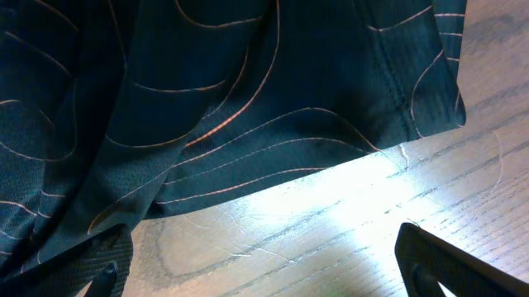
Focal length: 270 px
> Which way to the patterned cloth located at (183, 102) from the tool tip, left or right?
left
